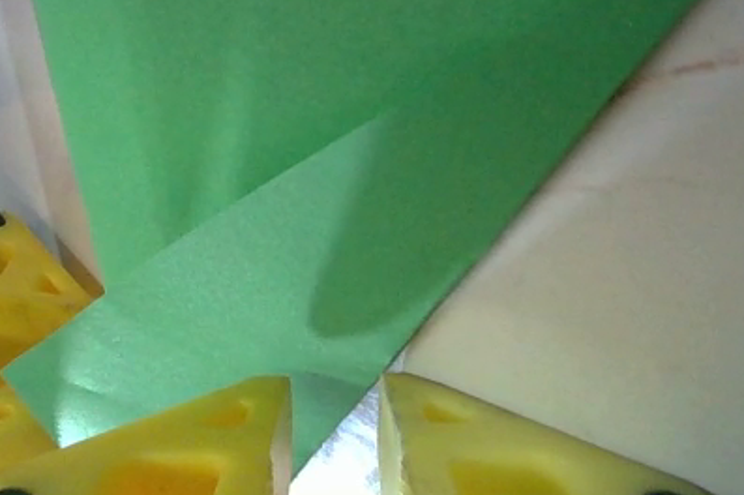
Aiming the tool tip at the green paper sheet at 323,77 without moving forward requires 0 centimetres left and 5 centimetres up.
